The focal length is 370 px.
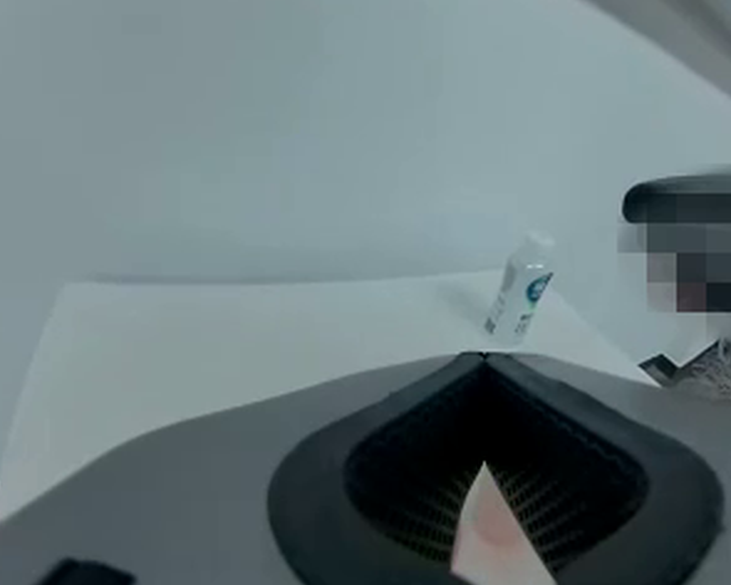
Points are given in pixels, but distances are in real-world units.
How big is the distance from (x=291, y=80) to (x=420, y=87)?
0.620ft

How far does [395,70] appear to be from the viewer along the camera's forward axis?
0.474 m

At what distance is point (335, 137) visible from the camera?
51.8cm

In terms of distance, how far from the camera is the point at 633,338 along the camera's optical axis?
128.2cm

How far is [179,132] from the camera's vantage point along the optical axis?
46.7cm

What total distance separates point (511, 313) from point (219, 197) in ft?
1.469

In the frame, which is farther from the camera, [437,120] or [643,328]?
[643,328]

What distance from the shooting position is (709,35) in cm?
53.0

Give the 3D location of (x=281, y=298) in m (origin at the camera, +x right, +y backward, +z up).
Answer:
(-0.122, -0.574, -0.011)

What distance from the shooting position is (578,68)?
0.527m

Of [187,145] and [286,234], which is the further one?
[286,234]

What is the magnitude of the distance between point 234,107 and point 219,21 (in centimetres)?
11.2

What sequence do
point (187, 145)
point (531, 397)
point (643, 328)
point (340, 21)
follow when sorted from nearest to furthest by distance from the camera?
point (531, 397) < point (340, 21) < point (187, 145) < point (643, 328)

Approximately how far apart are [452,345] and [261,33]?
0.495 m

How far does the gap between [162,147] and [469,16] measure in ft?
1.564

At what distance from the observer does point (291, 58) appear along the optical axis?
1.433 ft

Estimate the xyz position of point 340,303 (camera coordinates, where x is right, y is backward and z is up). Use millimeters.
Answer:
(-37, -588, -17)

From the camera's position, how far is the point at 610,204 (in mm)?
772

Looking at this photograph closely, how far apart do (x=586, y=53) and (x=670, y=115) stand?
0.390 metres

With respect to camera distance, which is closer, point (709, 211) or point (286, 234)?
point (709, 211)

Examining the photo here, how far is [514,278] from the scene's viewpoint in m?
0.499

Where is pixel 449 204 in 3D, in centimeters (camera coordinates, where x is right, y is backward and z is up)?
(14.5, -64.1, 15.2)

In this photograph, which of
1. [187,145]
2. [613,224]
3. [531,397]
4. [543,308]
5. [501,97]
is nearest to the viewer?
[531,397]
